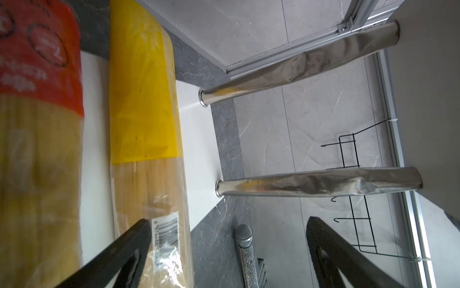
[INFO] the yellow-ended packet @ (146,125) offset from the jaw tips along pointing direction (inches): 2.6
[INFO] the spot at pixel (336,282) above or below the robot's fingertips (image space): below
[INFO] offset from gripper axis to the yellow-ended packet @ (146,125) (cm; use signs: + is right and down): (-6.9, -3.5)
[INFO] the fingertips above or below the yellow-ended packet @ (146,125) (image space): below
